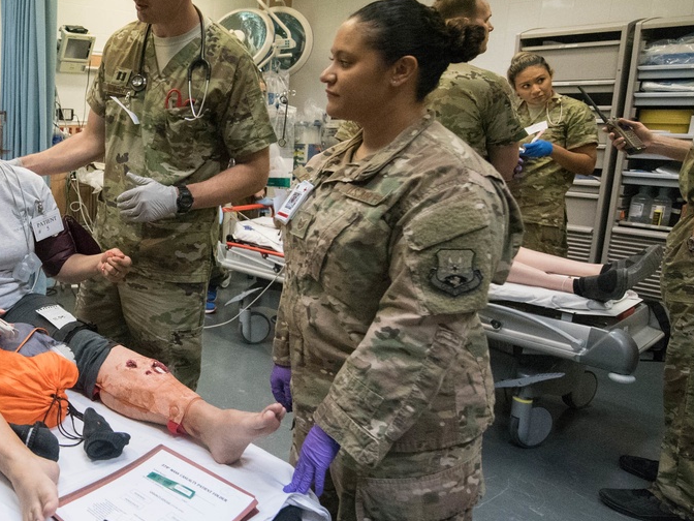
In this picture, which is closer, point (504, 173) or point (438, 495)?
point (438, 495)

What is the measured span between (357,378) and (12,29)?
4220 millimetres

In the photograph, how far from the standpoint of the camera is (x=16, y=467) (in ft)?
3.94

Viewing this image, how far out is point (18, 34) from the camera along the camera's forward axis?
162 inches

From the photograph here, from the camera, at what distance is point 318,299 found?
1246mm

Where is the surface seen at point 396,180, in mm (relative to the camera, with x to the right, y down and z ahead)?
(85, -143, 1129)

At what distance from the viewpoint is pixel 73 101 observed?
5086mm

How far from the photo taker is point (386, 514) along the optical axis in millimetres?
1208

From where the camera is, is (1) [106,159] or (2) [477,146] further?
(2) [477,146]

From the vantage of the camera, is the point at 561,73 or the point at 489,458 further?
the point at 561,73

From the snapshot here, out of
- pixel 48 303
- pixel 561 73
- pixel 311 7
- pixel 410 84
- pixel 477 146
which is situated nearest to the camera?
pixel 410 84

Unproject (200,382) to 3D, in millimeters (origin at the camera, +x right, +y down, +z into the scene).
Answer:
(-736, 612, 3150)

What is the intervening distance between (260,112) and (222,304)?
9.46 ft

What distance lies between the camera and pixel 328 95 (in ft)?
4.10

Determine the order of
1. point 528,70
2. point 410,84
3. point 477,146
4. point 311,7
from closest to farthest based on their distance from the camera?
1. point 410,84
2. point 477,146
3. point 528,70
4. point 311,7

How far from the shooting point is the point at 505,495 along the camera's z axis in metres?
2.50

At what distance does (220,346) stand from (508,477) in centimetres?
179

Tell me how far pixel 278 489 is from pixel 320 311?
1.24 feet

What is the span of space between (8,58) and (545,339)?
390 cm

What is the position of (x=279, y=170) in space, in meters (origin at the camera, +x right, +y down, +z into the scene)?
(-0.54, -0.71, 4.93)

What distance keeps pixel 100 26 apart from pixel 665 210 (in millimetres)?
4552

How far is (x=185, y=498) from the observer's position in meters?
1.21

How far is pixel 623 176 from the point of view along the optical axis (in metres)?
4.31
